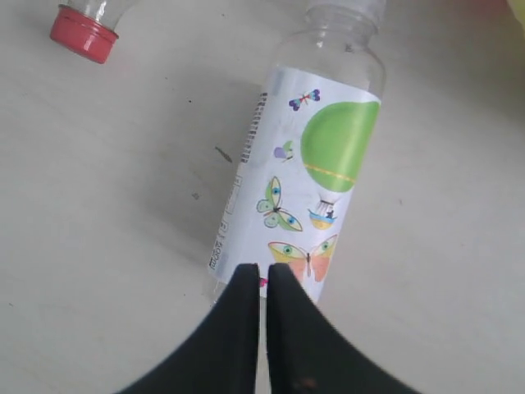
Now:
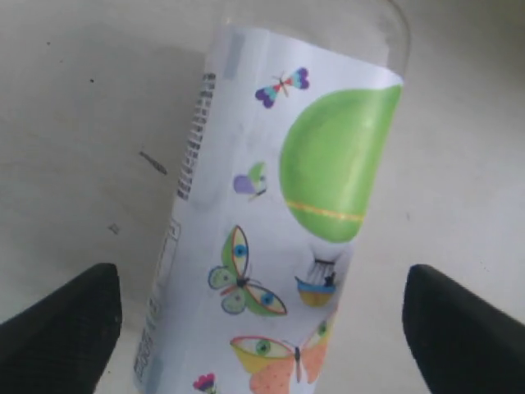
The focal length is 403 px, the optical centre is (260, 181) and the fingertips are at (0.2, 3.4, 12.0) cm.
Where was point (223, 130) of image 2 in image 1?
[269, 122]
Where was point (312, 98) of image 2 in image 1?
[322, 106]
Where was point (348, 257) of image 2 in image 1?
[343, 204]
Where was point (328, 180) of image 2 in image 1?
[330, 153]
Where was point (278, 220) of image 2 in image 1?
[299, 175]
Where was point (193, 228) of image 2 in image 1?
[249, 178]
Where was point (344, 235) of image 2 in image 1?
[340, 189]
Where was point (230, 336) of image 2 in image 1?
[268, 240]
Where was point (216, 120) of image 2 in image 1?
[265, 117]
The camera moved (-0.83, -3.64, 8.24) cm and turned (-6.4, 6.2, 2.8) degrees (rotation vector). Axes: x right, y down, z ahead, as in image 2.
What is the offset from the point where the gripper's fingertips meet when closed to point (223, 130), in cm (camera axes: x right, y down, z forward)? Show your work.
In image 1: (269, 122)
Lens distortion: small
Corrected for the turn = (269, 122) rotated by (6.4, -6.2, -2.8) degrees = (221, 75)
Disparity in y = 75 - 130 = -55 px
Pixels from centre = 75 - 181 = -106 px
Depth = (focal length × move down - pixels from centre × move ahead) / disparity = (403 × (-3.64) - (-106) × 8.24) / (-55) = (-1466.92 - (-873.44)) / (-55) = -593.48 / (-55) = 10.8 cm
Right of the camera = (x - centre x) × depth / focal length = (223 - 260) × 10.8 / 403 = -1.0 cm
Down from the camera = (y - centre y) × depth / focal length = (130 - 181) × 10.8 / 403 = -1.4 cm
Offset = (right, down, depth) - fingertips = (-1.0, -1.4, 10.8) - (0.2, 3.4, 12.0) = (-1.2, -4.8, -1.2) cm
Would closing now pinch that exact spot? no
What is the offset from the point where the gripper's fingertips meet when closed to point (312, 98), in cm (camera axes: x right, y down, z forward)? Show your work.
In image 1: (322, 106)
Lens distortion: small
Corrected for the turn = (322, 106) rotated by (6.4, -6.2, -2.8) degrees = (274, 57)
Disparity in y = 57 - 98 = -41 px
Pixels from centre = 57 - 181 = -124 px
Depth = (focal length × move down - pixels from centre × move ahead) / disparity = (403 × (-3.64) - (-124) × 8.24) / (-41) = (-1466.92 - (-1021.76)) / (-41) = -445.16 / (-41) = 10.9 cm
Right of the camera = (x - centre x) × depth / focal length = (312 - 260) × 10.9 / 403 = 1.4 cm
Down from the camera = (y - centre y) × depth / focal length = (98 - 181) × 10.9 / 403 = -2.2 cm
Offset = (right, down, depth) - fingertips = (1.4, -2.2, 10.9) - (0.2, 3.4, 12.0) = (1.2, -5.6, -1.1) cm
Would closing now pinch that exact spot? no
